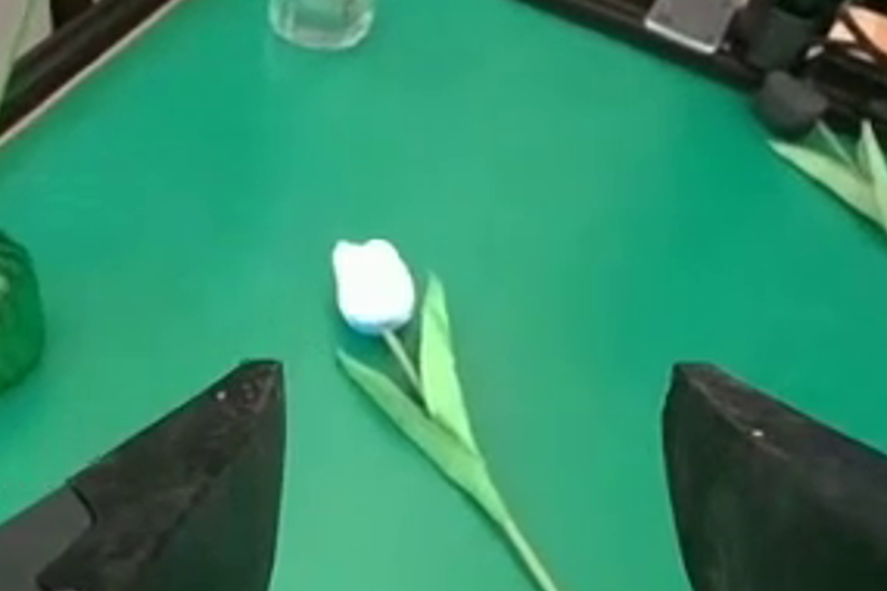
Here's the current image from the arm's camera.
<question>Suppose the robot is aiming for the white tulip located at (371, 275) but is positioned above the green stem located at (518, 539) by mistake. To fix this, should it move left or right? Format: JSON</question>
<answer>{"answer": "left"}</answer>
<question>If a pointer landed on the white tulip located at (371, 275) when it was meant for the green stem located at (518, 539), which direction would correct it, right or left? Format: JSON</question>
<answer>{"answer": "right"}</answer>
